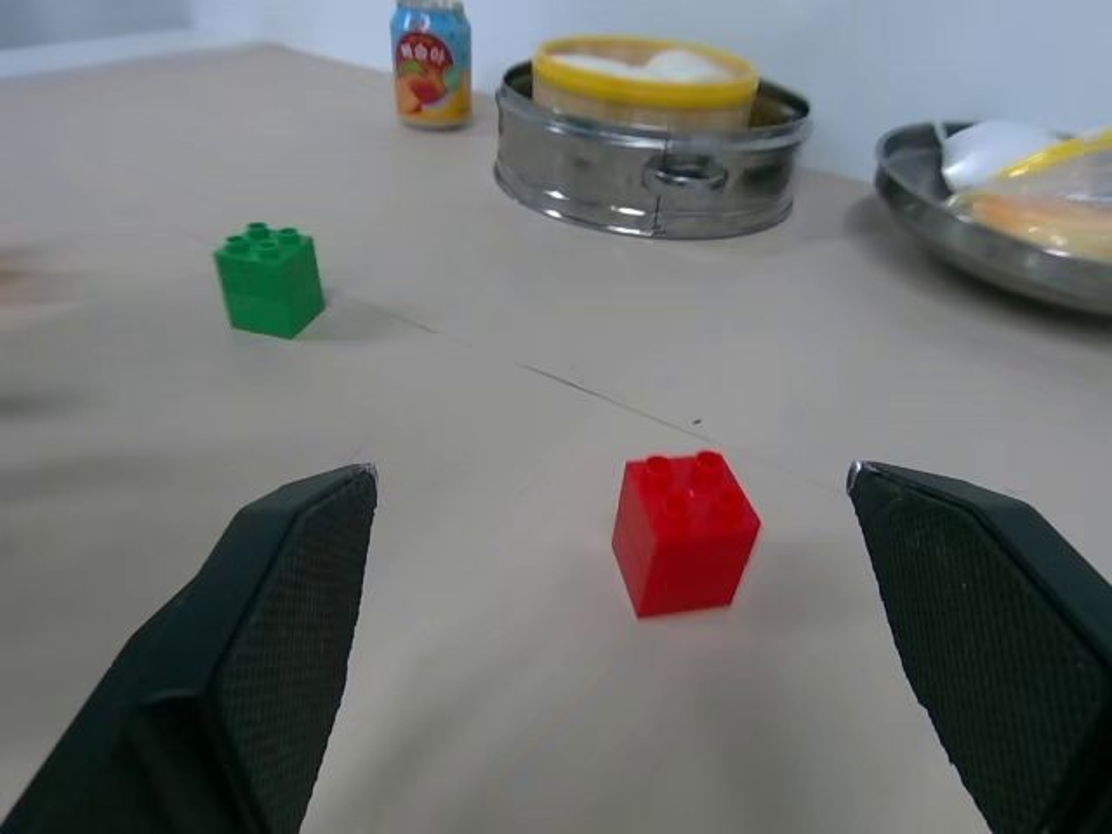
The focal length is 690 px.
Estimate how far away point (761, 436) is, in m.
0.25
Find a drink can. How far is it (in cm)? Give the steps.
Position in the image: (433, 65)
Edges: (393, 65), (469, 65)
Apparent size = 469 - 393 = 76 px
Actual size ≈ 5.9 cm
Depth = focal length * actual size / apparent size = 690 * 5.9 / 76 = 53.6 cm
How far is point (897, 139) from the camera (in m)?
0.41
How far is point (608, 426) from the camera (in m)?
0.25
